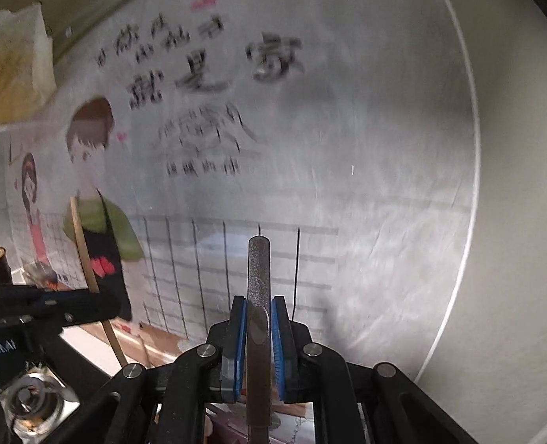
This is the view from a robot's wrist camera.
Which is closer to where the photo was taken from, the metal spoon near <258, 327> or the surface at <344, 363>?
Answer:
The surface at <344, 363>.
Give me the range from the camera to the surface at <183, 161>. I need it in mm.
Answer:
258mm.
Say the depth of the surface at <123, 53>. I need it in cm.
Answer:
24.4cm.
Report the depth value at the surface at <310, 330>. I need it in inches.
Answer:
10.4in.
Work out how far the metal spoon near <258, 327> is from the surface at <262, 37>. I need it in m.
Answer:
0.261m.
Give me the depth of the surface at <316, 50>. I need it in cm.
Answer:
19.1cm.
